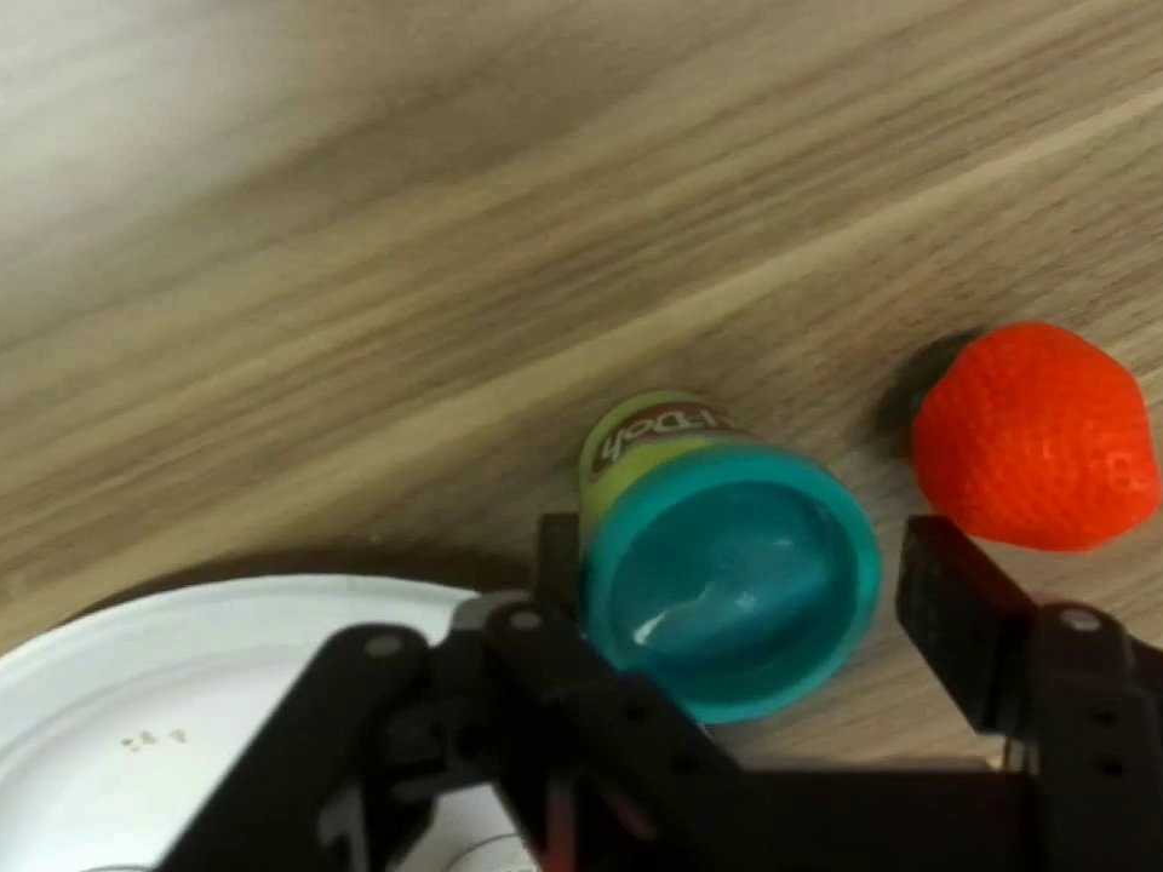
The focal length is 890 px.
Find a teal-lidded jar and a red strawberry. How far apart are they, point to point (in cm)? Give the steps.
Teal-lidded jar: pixel (733, 581), depth ≈ 15.2 cm
Red strawberry: pixel (1037, 437), depth ≈ 16.3 cm
Gap in the image plane ≈ 6.3 cm
Depth gap = 16.3 - 15.2 = 1.1 cm
Distance = √(gap in the image plane² + depth gap²) = √(6.3² + 1.1²) = 6.4 cm
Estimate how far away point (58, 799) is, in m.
0.203
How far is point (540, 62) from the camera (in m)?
0.163
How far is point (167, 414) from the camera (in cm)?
17.7
